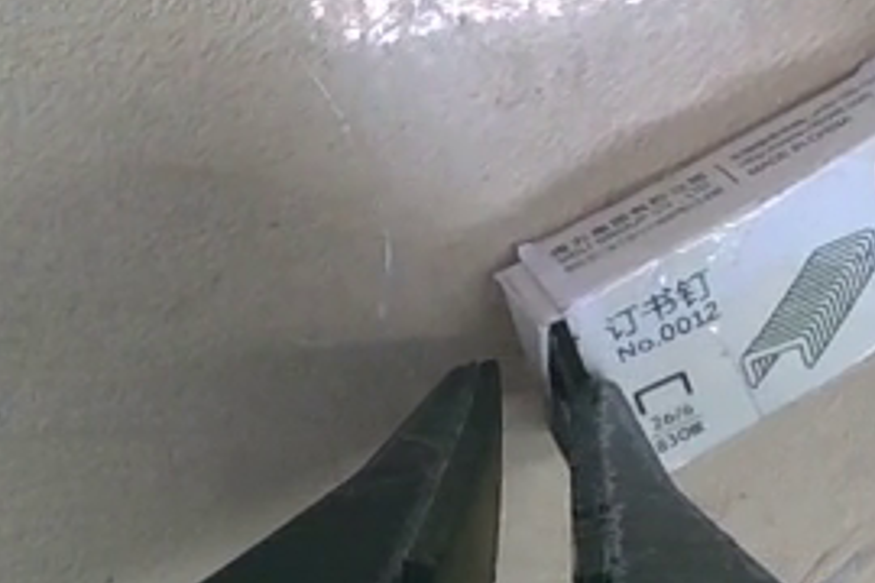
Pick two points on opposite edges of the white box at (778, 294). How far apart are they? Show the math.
True size ≈ 3.2 cm
Edges: (705, 156), (825, 382)
Apparent size = sqrt((825 - 705)^2 + (382 - 156)^2) = 256 px
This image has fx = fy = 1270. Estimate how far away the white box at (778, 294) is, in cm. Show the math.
Depth = focal length * true size / apparent size = 1270 * 3.2 / 256 = 15.9 cm
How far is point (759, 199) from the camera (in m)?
0.15
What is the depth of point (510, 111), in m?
0.15
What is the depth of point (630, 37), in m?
0.15
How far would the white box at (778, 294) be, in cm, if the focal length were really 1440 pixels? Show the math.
Depth = focal length * true size / apparent size = 1440 * 3.2 / 256 = 18.0 cm
